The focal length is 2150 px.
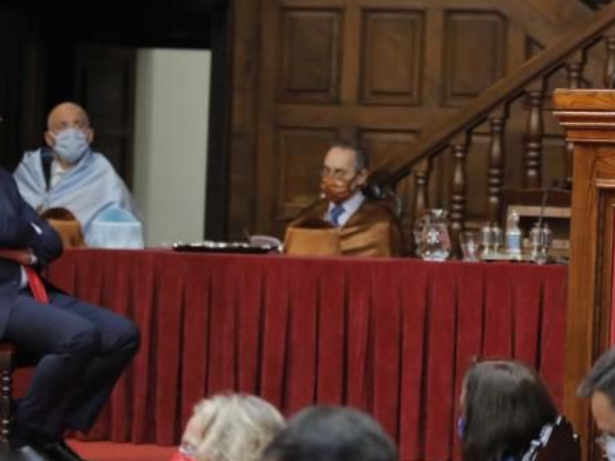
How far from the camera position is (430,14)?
414 inches

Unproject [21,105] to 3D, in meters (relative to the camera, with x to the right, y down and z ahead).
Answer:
(-1.65, -0.72, 12.49)

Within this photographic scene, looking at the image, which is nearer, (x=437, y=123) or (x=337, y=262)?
(x=337, y=262)

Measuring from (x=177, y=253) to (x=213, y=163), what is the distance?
12.1 ft

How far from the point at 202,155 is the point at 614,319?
1052 cm

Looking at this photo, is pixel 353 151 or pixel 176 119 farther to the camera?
pixel 176 119

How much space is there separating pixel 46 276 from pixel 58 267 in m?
0.20

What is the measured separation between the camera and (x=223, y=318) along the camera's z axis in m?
7.95

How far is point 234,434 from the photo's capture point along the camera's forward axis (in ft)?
12.7

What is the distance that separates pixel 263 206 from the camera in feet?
35.2

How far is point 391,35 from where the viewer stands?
10634mm

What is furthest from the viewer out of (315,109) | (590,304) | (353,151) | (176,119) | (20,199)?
(176,119)

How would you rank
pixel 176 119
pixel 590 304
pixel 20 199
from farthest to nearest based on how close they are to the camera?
pixel 176 119 > pixel 20 199 > pixel 590 304

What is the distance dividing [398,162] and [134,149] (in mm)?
5563

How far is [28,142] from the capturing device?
12.5m

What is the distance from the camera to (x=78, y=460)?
727cm

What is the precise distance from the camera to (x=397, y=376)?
778 centimetres

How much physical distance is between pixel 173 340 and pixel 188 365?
11 cm

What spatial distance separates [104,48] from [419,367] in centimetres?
637

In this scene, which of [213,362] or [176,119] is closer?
[213,362]

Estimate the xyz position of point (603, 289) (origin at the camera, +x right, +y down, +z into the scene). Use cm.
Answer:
(71, 14, 512)

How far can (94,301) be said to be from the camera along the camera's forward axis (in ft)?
26.7

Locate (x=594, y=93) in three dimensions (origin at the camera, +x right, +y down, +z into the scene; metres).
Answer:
(0.68, -0.32, 5.03)
